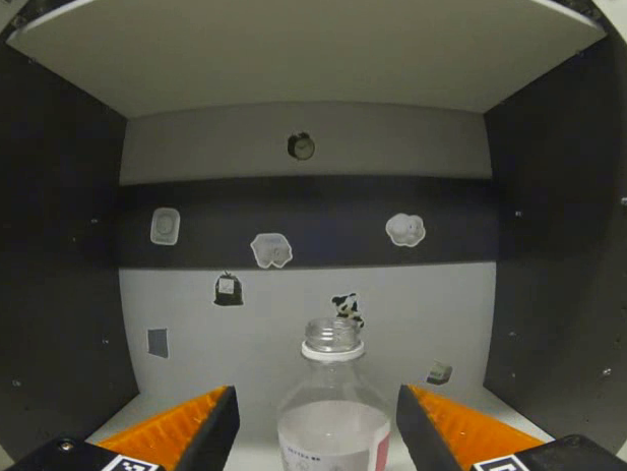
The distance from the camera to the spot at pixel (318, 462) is 11.5cm.
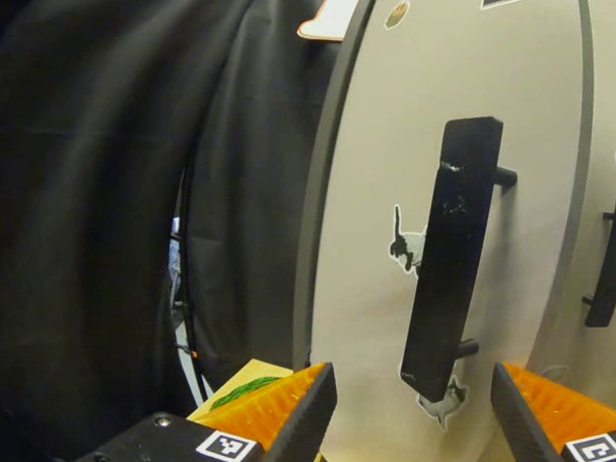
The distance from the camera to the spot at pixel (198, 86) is 66.1cm.
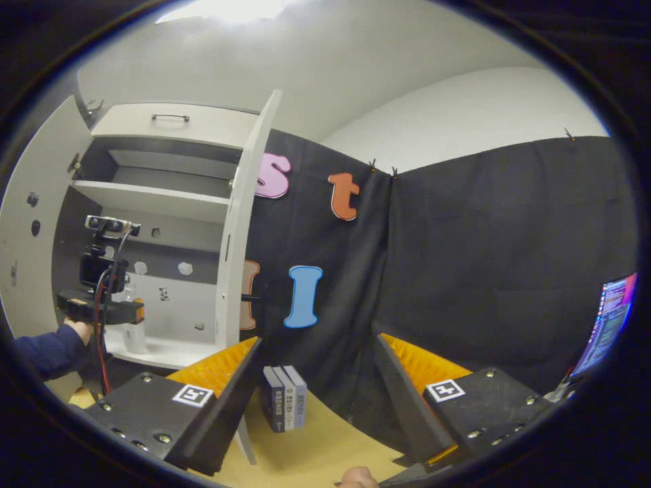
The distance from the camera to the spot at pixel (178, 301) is 56.9cm.
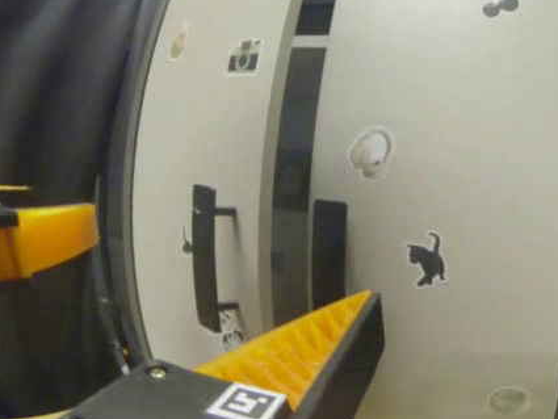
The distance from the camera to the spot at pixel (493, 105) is 30.2cm.
